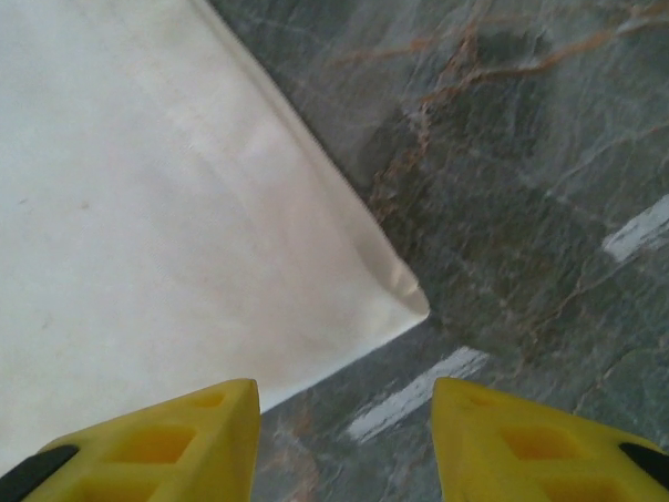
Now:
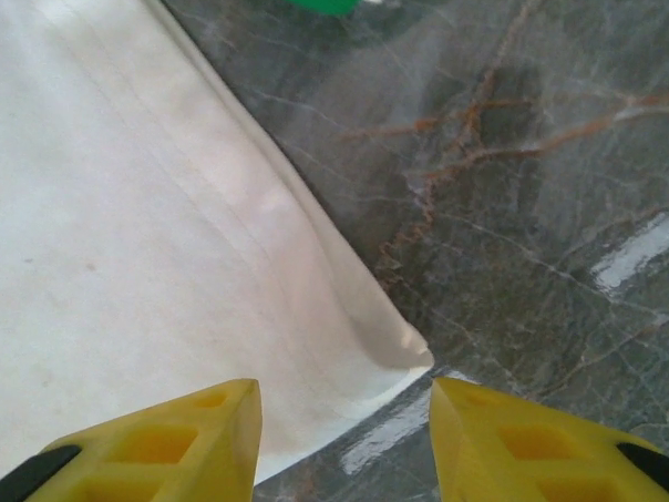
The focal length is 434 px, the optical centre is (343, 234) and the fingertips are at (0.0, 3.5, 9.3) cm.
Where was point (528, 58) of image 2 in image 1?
out of view
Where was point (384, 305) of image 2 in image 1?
[379, 240]
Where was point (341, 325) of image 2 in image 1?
[336, 259]
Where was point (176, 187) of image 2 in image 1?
[165, 119]
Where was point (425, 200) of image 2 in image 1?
[420, 125]
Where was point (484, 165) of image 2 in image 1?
[481, 86]
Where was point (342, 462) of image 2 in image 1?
[338, 398]
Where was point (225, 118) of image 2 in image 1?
[214, 44]
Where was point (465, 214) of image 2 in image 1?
[461, 139]
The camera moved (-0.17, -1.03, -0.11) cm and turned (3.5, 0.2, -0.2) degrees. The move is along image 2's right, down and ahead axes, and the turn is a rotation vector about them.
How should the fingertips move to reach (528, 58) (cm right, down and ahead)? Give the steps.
Same point in image 1: out of view, so can't triangulate
Depth by eye ≈ 8.4 cm
Right of the camera = (x − centre x) × depth ÷ focal length = (528 − 343) × 8.4 ÷ 434 = 3.6 cm
Down from the camera = (y − centre y) × depth ÷ focal length = (58 − 234) × 8.4 ÷ 434 = -3.4 cm
From the fingertips = (right, down, depth) − fingertips = (3.6, -3.4, 8.4) − (0.0, 3.5, 9.3) = (3.6, -6.9, -0.9) cm
Between the fingers? no
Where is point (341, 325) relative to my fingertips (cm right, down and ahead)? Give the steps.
Same point in image 1: (336, 259)
Lens distortion: small
With the camera's turn undone = (336, 259) rotated by (-3.5, -0.2, 0.2) degrees = (334, 286)
Parallax in y = 286 − 325 = -39 px
Pixels from centre = 286 − 234 = 52 px
Depth = (focal length × move down − pixels from centre × move ahead) ÷ parallax = (434 × (-1.03) − 52 × (-0.11)) ÷ (-39) = (-447.02 − (-5.72)) ÷ (-39) = -441.3 ÷ (-39) = 11.3 cm
Right of the camera = (x − centre x) × depth ÷ focal length = (341 − 343) × 11.3 ÷ 434 = -0.1 cm
Down from the camera = (y − centre y) × depth ÷ focal length = (325 − 234) × 11.3 ÷ 434 = 2.4 cm
From the fingertips = (right, down, depth) − fingertips = (-0.1, 2.4, 11.3) − (0.0, 3.5, 9.3) = (-0.1, -1.1, 2.0) cm
Between the fingers? no
